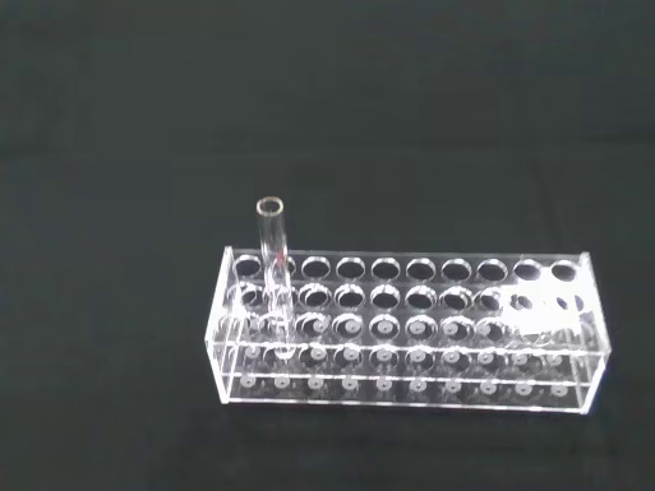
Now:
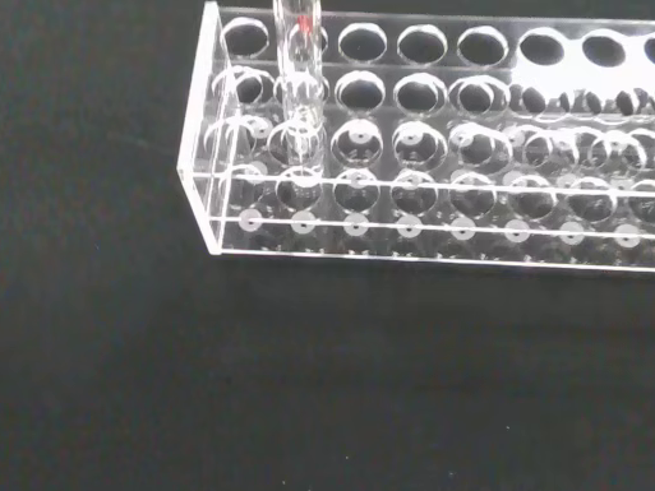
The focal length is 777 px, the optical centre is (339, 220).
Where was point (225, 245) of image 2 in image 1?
[232, 395]
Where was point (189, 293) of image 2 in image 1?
[208, 428]
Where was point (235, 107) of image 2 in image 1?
[241, 307]
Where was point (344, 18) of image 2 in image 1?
[305, 254]
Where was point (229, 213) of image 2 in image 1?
[235, 370]
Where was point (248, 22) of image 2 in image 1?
[249, 257]
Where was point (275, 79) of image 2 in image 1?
[263, 290]
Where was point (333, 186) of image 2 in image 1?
[300, 351]
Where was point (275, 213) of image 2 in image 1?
[264, 372]
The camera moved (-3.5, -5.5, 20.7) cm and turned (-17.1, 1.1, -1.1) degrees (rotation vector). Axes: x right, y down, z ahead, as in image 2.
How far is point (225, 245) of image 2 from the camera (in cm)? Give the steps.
Same point in image 1: (232, 395)
Lens distortion: small
Without the rotation = (232, 395) rotated by (17.1, -1.1, 1.1) degrees = (218, 158)
Parallax in y = 158 - 245 = -87 px
Pixels from centre = 158 - 220 = -62 px
Depth = (focal length × move down - pixels from centre × move ahead) / parallax = (777 × (-5.5) - (-62) × 20.7) / (-87) = (-4273.5 - (-1283.4)) / (-87) = -2990.1 / (-87) = 34.4 cm
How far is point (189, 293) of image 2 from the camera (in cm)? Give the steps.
Same point in image 1: (208, 428)
Lens distortion: small
Without the rotation = (208, 428) rotated by (17.1, -1.1, 1.1) degrees = (195, 189)
Parallax in y = 189 - 293 = -104 px
Pixels from centre = 189 - 220 = -31 px
Depth = (focal length × move down - pixels from centre × move ahead) / parallax = (777 × (-5.5) - (-31) × 20.7) / (-104) = (-4273.5 - (-641.7)) / (-104) = -3631.8 / (-104) = 34.9 cm
